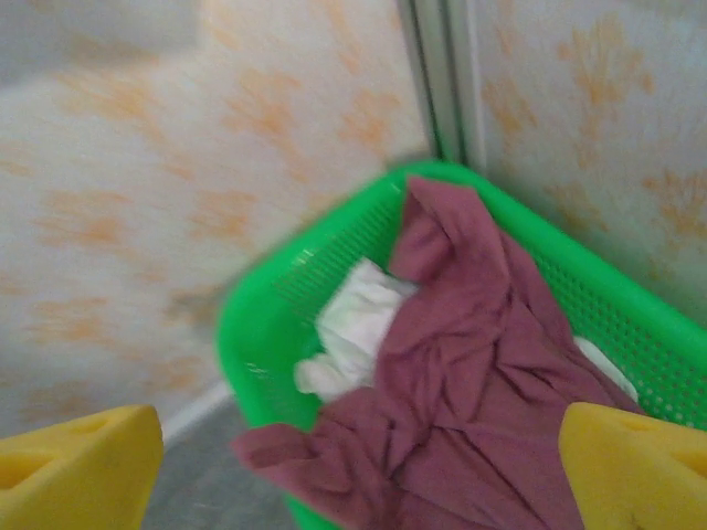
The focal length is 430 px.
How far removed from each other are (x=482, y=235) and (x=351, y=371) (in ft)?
0.51

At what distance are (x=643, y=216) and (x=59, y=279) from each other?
1.293 feet

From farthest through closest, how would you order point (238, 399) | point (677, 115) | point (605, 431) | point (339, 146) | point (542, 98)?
point (339, 146)
point (238, 399)
point (542, 98)
point (677, 115)
point (605, 431)

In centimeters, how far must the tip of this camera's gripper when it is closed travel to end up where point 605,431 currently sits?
4.7

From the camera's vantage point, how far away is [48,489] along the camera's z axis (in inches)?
2.43

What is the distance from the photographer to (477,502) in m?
0.27

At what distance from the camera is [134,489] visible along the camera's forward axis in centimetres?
8.4

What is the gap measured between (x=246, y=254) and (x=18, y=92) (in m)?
0.19

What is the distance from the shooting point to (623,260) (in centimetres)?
31.0

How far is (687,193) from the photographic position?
0.23 m

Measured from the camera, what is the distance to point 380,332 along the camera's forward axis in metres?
0.37

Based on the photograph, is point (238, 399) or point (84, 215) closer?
point (84, 215)

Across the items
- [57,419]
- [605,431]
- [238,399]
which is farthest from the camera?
[57,419]

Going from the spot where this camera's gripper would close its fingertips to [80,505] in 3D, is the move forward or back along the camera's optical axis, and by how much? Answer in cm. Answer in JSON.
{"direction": "back", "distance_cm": 2.5}

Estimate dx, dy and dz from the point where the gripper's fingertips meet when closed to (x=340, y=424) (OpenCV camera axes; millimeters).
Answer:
(-14, 92, 243)

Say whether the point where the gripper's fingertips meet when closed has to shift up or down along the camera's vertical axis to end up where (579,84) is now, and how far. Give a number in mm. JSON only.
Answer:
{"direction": "up", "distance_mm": 137}

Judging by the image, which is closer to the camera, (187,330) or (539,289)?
(539,289)

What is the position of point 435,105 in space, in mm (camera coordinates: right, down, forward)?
(65, -131, 363)

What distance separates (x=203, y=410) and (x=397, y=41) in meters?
0.39

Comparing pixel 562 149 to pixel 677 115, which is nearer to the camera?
pixel 677 115

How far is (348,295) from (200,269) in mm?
133

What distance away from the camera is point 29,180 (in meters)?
0.25

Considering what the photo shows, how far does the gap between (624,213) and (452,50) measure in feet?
0.55

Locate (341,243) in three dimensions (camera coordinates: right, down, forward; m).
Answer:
(-0.015, -0.017, 0.399)

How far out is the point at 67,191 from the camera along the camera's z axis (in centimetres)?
26.9

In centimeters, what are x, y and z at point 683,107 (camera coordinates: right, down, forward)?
(15.4, -7.3, 20.3)

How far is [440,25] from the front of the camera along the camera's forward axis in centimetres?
29.7
